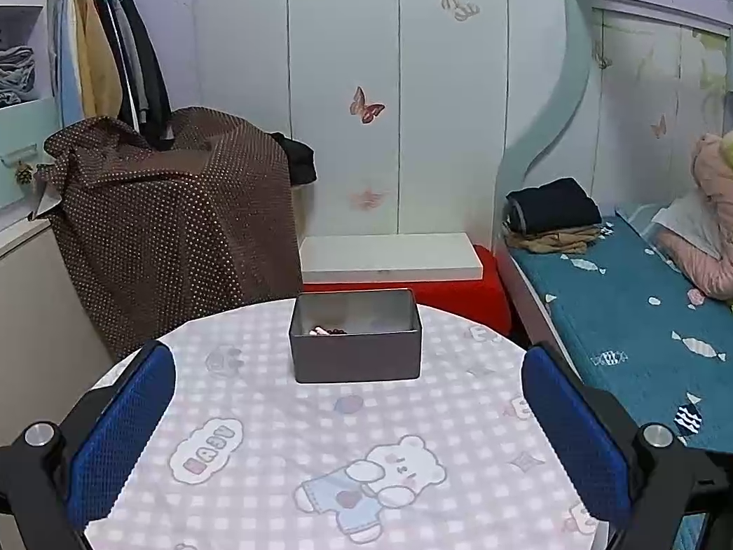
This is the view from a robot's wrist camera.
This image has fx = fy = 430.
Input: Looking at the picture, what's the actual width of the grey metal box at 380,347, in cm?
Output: It's about 14.0 centimeters across.
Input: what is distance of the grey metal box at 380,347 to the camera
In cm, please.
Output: Looks like 45.4 centimeters.
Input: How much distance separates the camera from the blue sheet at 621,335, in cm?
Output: Roughly 89.9 centimeters from the viewpoint.
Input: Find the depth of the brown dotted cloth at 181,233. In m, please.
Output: It's roughly 0.884 meters from the lens.
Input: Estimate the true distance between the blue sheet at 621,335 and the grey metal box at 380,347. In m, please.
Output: The distance is about 0.801 meters.
